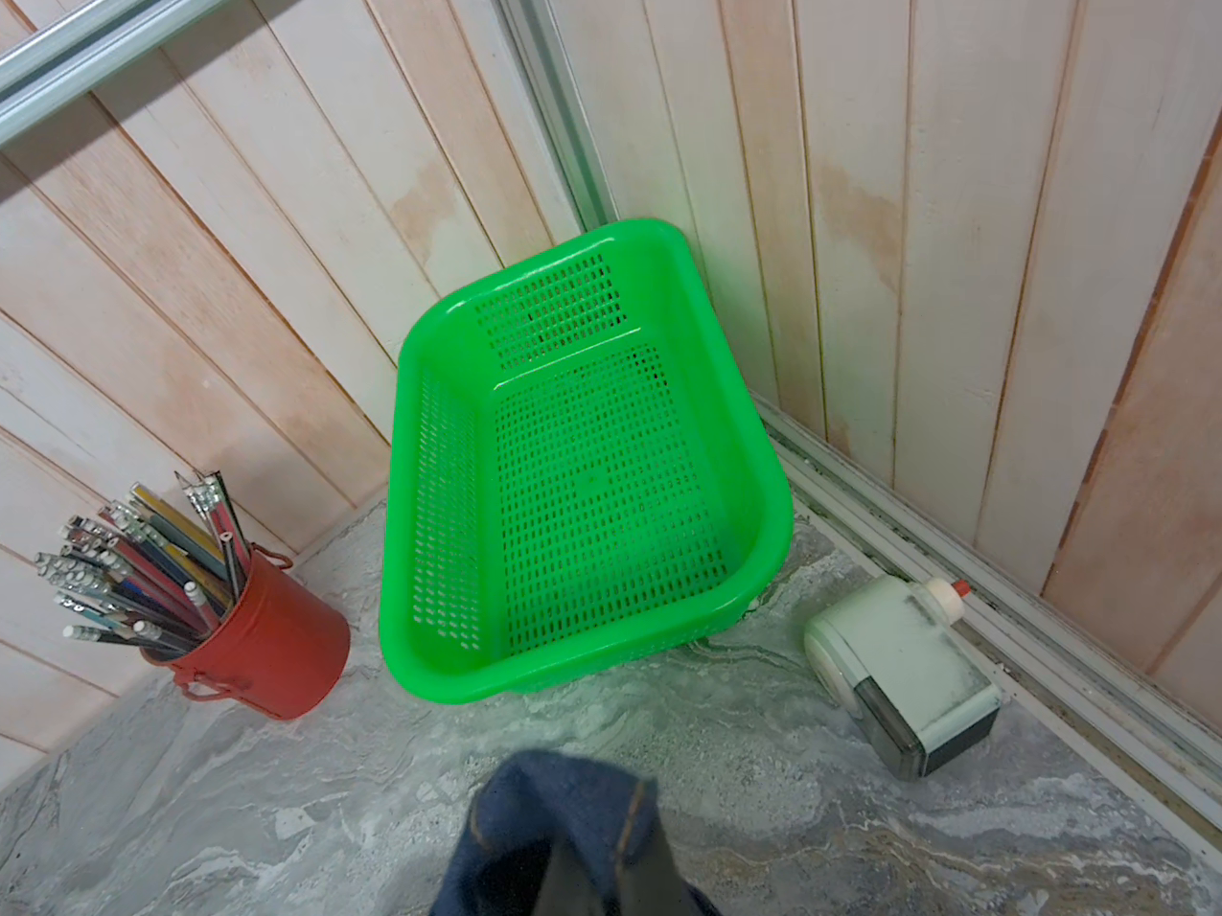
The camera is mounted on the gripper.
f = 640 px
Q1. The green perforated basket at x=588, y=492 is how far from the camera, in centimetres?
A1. Roughly 54.2 cm

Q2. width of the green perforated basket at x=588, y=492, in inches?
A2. Roughly 10.5 in

